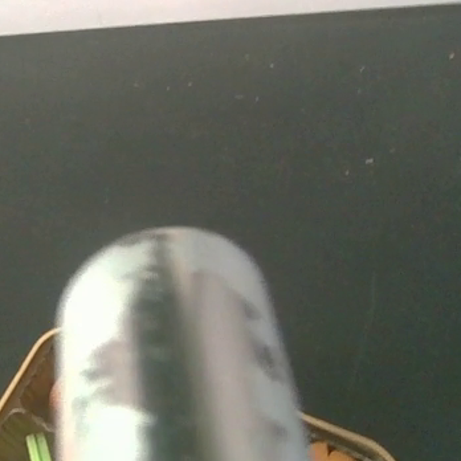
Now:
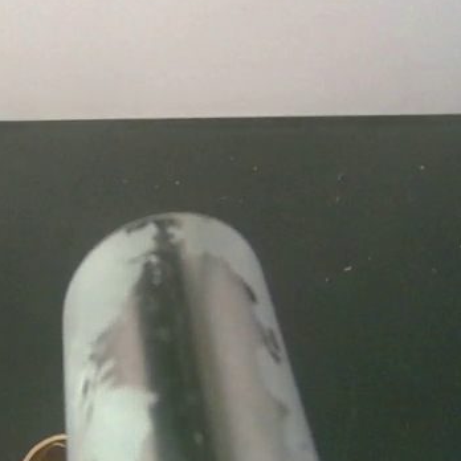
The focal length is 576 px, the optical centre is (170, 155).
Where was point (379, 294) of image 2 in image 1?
[403, 185]
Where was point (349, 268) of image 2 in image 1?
[370, 160]
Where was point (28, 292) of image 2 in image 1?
[40, 196]
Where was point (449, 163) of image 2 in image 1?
out of view
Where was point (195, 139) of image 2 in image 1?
[209, 40]
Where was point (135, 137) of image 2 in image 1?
[147, 41]
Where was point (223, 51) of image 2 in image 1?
out of view
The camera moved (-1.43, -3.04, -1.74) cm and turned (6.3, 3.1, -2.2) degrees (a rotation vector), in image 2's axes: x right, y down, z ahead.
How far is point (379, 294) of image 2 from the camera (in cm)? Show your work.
Same point in image 1: (403, 185)
Lens distortion: small
Without the rotation = (403, 185) rotated by (-6.3, -3.1, 2.2) degrees = (368, 256)
Shift in y = 256 − 294 = -38 px
Pixels from centre = 256 − 155 = 101 px
Depth = (focal length × move down − pixels from centre × move ahead) / shift = (576 × (-3.04) − 101 × (-1.74)) / (-38) = (-1751.04 − (-175.74)) / (-38) = -1575.3 / (-38) = 41.5 cm
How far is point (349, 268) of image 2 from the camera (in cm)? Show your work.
Same point in image 1: (370, 160)
Lens distortion: small
Without the rotation = (370, 160) rotated by (-6.3, -3.1, 2.2) degrees = (336, 230)
Shift in y = 230 − 268 = -38 px
Pixels from centre = 230 − 155 = 75 px
Depth = (focal length × move down − pixels from centre × move ahead) / shift = (576 × (-3.04) − 75 × (-1.74)) / (-38) = (-1751.04 − (-130.5)) / (-38) = -1620.54 / (-38) = 42.6 cm
